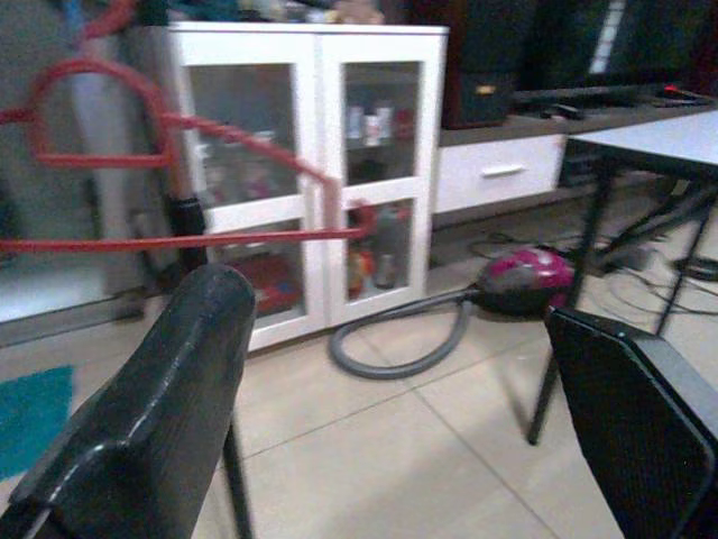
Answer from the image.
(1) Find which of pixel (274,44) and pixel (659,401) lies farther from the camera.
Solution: pixel (274,44)
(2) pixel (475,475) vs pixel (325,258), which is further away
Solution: pixel (325,258)
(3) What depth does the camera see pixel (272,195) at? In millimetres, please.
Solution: 1082
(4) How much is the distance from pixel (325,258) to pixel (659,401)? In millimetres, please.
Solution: 1150
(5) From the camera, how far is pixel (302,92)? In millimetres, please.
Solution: 1006
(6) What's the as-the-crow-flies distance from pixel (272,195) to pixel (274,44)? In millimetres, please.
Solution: 327
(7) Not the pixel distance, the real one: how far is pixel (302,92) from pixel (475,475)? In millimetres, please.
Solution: 903
